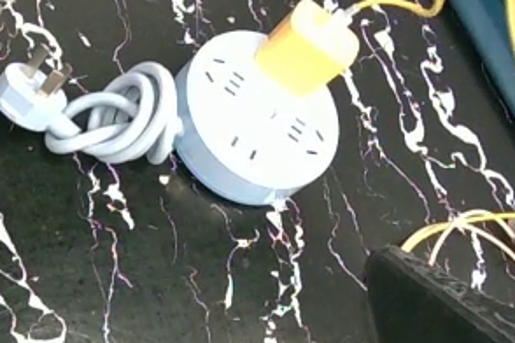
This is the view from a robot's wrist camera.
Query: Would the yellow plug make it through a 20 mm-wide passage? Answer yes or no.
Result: no
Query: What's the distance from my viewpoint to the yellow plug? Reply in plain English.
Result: Maybe 368 mm.
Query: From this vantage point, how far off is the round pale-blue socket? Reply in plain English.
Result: I'd estimate 379 mm.
